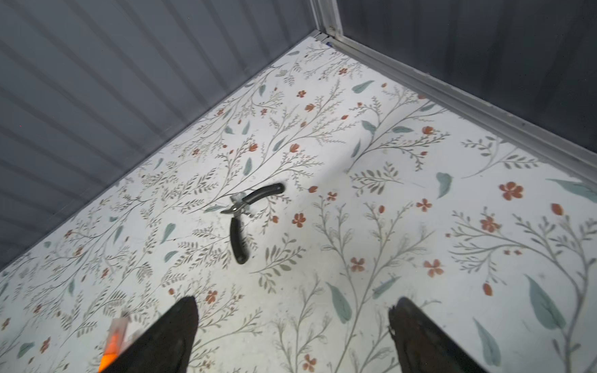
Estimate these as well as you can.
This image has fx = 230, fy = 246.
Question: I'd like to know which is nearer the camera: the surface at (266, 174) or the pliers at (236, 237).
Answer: pliers at (236, 237)

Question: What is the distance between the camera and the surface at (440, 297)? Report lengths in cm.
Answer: 18.4

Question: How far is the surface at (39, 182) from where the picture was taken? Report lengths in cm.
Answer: 44.1

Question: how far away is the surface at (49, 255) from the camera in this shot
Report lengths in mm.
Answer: 424

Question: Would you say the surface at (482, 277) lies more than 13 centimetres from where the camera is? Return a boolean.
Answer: True

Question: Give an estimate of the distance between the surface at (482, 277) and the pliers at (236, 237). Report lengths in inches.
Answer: 9.3

